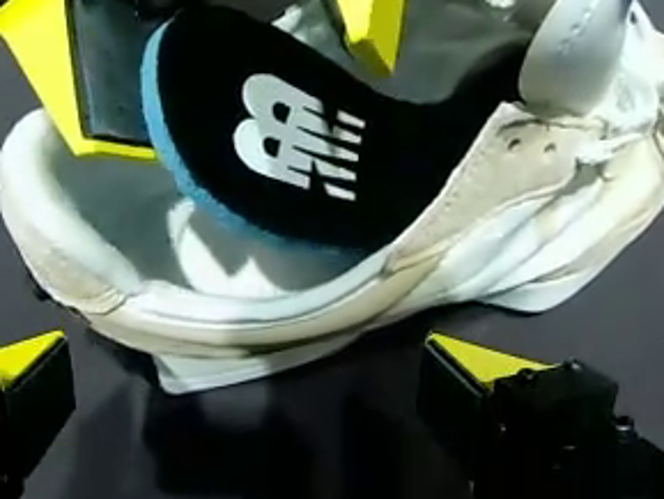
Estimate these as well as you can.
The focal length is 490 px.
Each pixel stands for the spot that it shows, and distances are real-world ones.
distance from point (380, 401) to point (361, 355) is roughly 2 cm
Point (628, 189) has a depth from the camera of 15 cm.
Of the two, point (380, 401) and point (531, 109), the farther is point (380, 401).
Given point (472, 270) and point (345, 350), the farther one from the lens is point (345, 350).
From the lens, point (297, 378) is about 19 cm away.
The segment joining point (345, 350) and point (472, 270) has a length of 8 cm.
